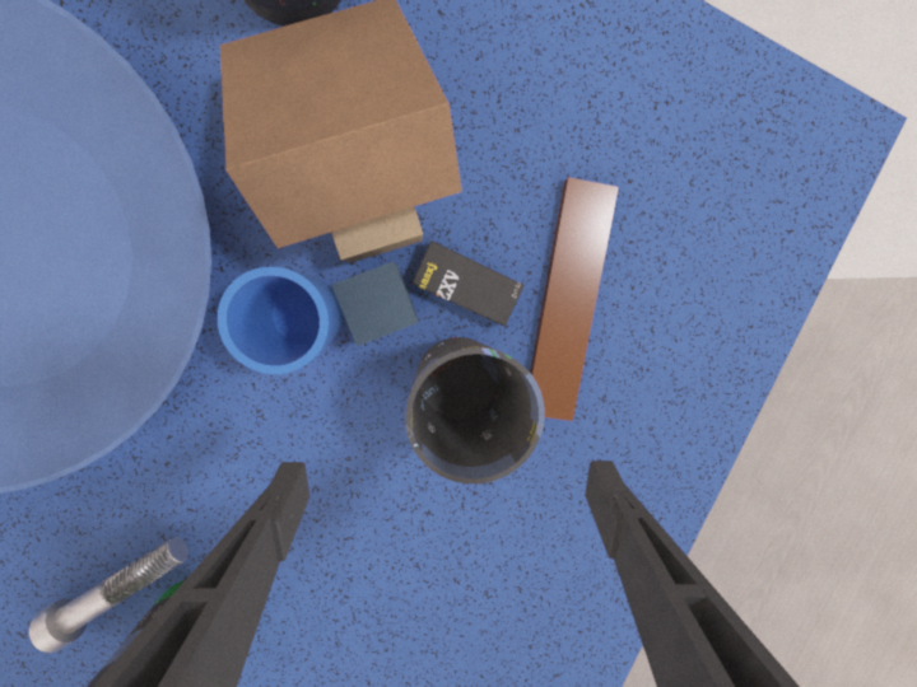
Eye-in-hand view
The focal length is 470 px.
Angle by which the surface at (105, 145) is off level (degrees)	24
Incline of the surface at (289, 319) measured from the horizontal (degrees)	0
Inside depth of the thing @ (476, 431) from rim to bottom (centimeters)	8.1
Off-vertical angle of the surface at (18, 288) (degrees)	90
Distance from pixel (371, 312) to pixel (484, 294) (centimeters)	6.5
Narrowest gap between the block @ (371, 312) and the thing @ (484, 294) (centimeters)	0.4
